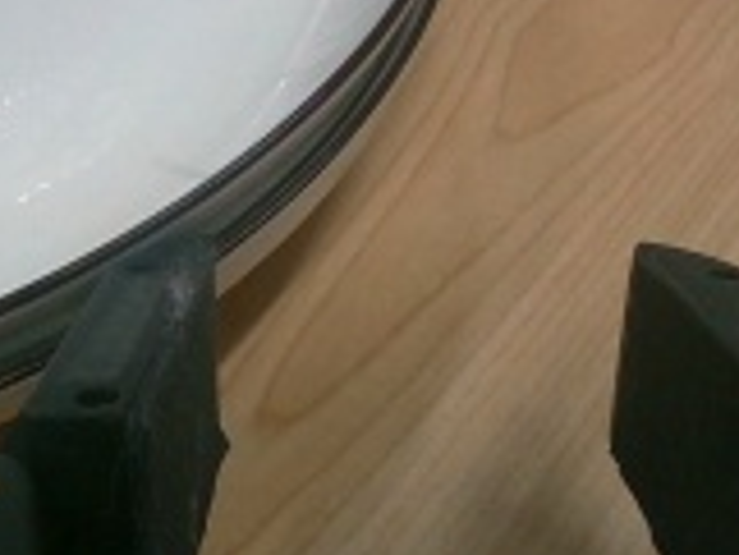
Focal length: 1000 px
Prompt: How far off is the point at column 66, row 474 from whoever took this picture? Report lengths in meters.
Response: I'd say 0.07 m.

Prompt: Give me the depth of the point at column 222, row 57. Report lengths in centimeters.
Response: Roughly 15 cm.

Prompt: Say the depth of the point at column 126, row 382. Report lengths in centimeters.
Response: I'd estimate 7 cm.

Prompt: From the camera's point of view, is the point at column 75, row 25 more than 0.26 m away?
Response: no

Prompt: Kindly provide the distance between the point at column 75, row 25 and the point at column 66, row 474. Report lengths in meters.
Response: Best guess: 0.11 m.

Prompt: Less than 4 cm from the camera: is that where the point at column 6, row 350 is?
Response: no

